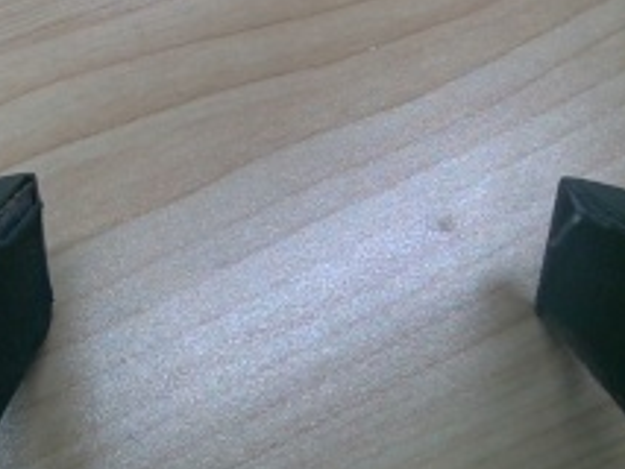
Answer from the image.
**Question:** Need to know the nearer one: the point at <424, 194> or the point at <174, 444>. Reply in plain English.
**Answer:** The point at <174, 444> is nearer.

**Question:** Can you tell how far the point at <365, 353> is from the camera? I need it in inches. Reply in plain English.
**Answer:** Close to 4.1 inches.

**Question:** is the point at <77, 77> closer than 2 inches to the camera
Answer yes or no.
**Answer:** no

**Question:** How far off is the point at <421, 309> from whoever took this picture? I need it in inches. Reply in plain English.
**Answer:** 4.3 inches, roughly.

**Question:** Which is closer to the camera if you compare the point at <242, 224> and the point at <576, 247>? Reply in plain English.
**Answer:** Going with the point at <576, 247>.

**Question:** Compute the norm of the vector from the point at <174, 444> to the point at <421, 309>. I need it in inches. Reply in plain English.
**Answer:** ~1.8 inches

